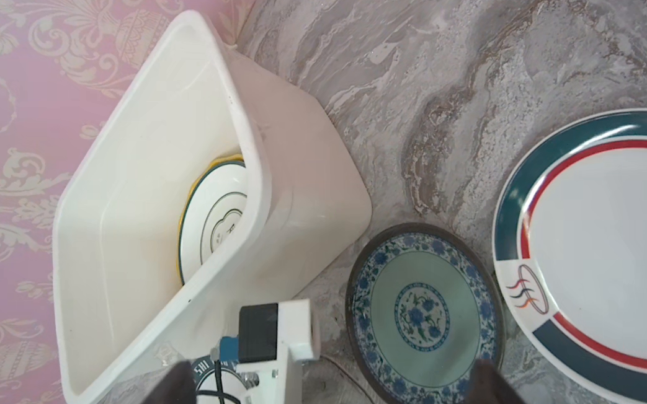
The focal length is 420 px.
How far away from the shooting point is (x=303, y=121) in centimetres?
40.0

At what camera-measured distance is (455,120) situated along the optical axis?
1.261 ft

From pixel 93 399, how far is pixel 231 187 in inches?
9.56

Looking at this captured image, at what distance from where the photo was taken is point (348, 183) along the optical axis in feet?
1.357

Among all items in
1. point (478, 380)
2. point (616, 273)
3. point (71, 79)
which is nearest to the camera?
point (478, 380)

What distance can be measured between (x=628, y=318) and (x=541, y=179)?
0.336 feet

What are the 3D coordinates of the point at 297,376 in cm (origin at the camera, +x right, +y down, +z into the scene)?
(-1.5, 9.4, 26.0)

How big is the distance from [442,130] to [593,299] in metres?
0.173

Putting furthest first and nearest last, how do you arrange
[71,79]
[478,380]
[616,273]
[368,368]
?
[71,79] > [368,368] > [616,273] > [478,380]

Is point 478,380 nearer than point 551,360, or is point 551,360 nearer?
point 478,380

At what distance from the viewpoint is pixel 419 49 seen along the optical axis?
415 millimetres

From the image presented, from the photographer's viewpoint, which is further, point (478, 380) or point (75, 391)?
point (75, 391)

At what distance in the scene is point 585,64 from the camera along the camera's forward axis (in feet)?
1.047

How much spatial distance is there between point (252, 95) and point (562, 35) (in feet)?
0.855

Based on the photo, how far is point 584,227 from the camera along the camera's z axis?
1.021 feet

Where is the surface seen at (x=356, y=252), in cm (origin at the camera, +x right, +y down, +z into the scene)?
(3.5, 4.6, 44.6)

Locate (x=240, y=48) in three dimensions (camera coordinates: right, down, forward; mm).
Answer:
(-123, -218, 607)

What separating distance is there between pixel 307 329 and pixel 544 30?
0.296m

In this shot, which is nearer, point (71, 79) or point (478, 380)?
point (478, 380)

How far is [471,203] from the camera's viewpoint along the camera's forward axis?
1.215 ft

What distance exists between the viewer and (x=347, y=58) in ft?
1.555

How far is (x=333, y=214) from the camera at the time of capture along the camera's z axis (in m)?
0.371

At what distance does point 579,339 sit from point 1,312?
77.3 centimetres
